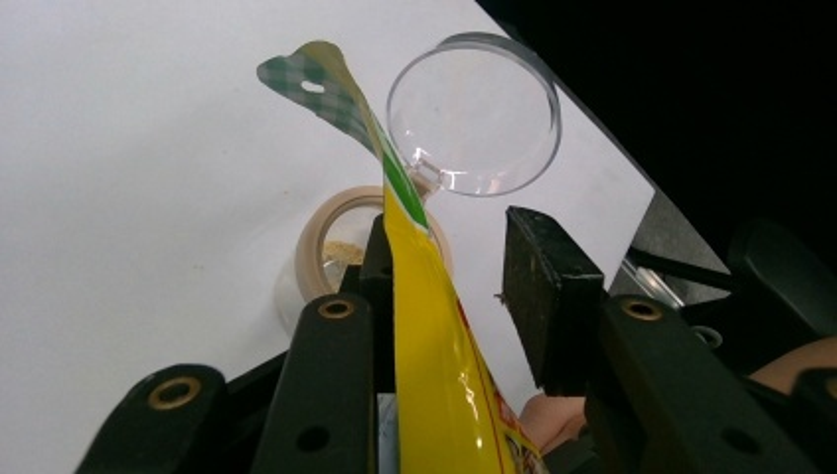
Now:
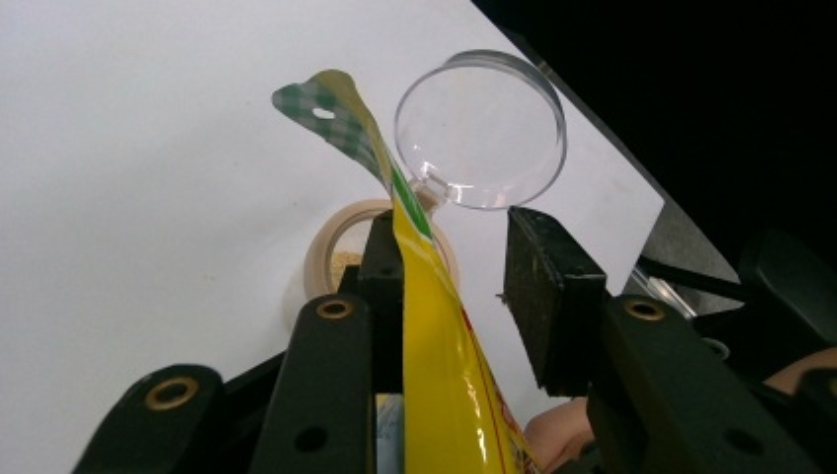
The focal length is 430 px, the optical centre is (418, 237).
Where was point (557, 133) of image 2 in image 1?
[551, 117]
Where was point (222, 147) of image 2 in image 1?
[209, 134]
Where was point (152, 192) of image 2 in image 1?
[138, 180]
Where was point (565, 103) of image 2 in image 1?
[558, 88]
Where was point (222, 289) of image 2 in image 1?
[211, 279]
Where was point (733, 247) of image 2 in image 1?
[720, 238]
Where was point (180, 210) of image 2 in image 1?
[167, 198]
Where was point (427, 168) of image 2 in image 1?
[419, 155]
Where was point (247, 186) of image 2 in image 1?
[236, 174]
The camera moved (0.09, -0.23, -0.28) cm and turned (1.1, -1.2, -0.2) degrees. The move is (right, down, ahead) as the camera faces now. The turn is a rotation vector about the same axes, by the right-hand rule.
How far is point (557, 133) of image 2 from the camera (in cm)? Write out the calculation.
Match in image 1: (551, 117)
Lens distortion: small
With the camera's turn undone = (551, 117) rotated by (-1.1, 1.2, 0.2) degrees = (561, 126)
Parallax in y = 126 - 133 = -7 px, too small to triangulate
Depth ≈ 18.2 cm
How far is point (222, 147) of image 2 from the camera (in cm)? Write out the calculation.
Match in image 1: (209, 134)
Lens distortion: small
With the camera's turn undone = (209, 134) rotated by (-1.1, 1.2, 0.2) degrees = (221, 143)
Parallax in y = 143 - 147 = -4 px, too small to triangulate
Depth ≈ 29.7 cm
